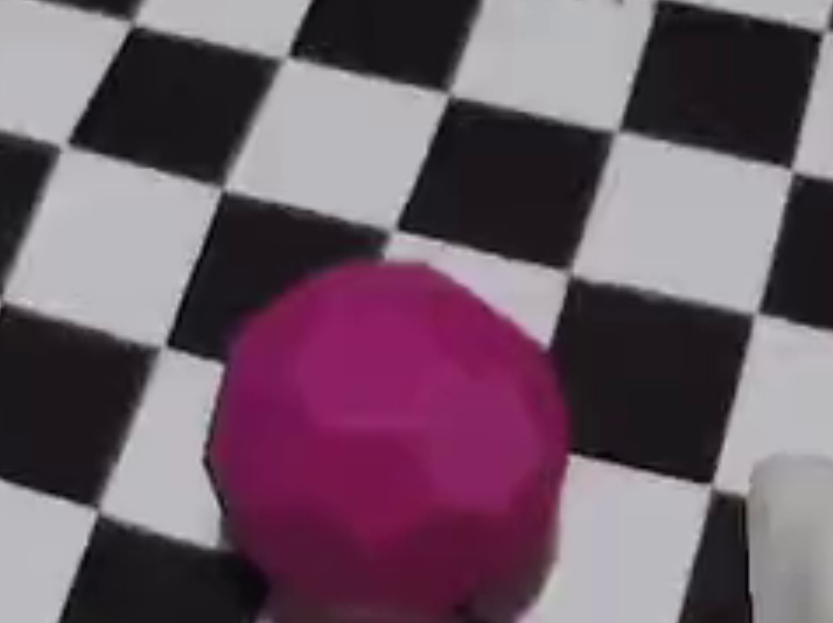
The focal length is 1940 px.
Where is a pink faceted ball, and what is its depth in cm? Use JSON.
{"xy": [383, 442], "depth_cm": 16.4}
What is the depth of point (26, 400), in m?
0.198
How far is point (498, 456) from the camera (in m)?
0.167
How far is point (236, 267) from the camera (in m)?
0.207
